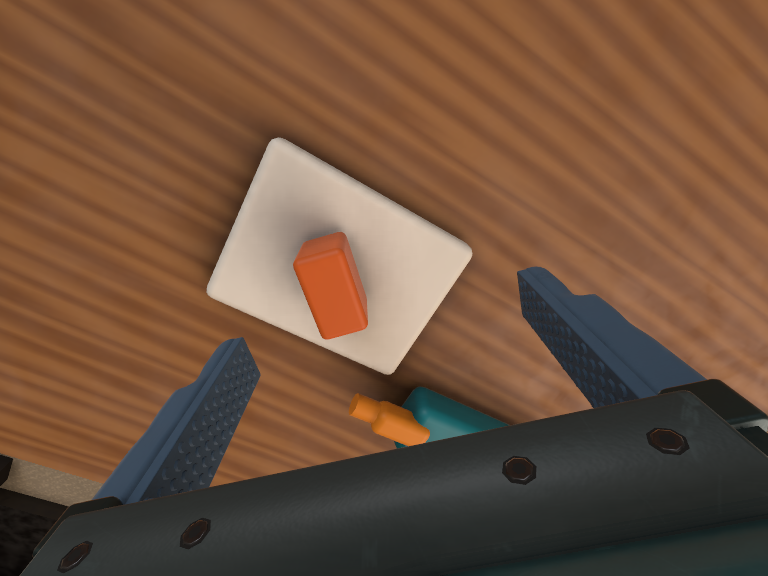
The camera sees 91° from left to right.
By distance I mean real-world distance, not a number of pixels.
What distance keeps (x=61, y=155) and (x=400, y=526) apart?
274mm

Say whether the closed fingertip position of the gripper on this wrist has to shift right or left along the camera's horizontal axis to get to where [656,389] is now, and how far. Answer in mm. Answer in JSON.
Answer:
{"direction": "right", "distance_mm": 56}

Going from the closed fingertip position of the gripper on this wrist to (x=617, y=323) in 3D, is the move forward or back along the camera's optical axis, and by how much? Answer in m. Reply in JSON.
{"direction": "back", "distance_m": 0.053}

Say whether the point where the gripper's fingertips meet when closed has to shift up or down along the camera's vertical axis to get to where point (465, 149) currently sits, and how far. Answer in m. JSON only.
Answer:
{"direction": "up", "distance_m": 0.100}

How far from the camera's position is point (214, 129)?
21.7 centimetres

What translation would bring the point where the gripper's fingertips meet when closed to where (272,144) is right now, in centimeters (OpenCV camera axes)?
(-6.0, -9.4, 5.4)

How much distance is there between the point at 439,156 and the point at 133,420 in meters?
0.30

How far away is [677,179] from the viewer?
0.803ft

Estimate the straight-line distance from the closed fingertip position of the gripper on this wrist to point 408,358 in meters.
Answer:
0.14

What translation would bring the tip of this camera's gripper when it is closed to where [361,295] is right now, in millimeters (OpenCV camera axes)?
(-12, -11, 63)

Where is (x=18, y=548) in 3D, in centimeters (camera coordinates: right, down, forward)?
(-125.3, 89.3, 128.5)

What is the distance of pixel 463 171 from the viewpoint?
234 mm

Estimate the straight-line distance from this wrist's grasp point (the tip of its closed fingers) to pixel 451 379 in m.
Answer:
0.16

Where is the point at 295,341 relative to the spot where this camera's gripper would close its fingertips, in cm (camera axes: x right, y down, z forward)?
(-6.4, 2.4, 12.2)

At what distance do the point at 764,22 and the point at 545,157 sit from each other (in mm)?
136

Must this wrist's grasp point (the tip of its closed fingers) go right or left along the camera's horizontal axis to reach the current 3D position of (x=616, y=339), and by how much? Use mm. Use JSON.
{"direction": "right", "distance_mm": 58}

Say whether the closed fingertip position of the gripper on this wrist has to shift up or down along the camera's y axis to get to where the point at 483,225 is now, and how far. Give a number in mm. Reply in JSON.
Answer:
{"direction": "up", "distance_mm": 57}

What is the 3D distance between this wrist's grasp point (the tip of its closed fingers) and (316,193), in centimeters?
10.2

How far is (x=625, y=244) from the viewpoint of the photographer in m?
0.26

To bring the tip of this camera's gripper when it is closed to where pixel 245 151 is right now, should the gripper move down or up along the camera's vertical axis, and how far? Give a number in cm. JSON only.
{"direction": "up", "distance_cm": 9.6}
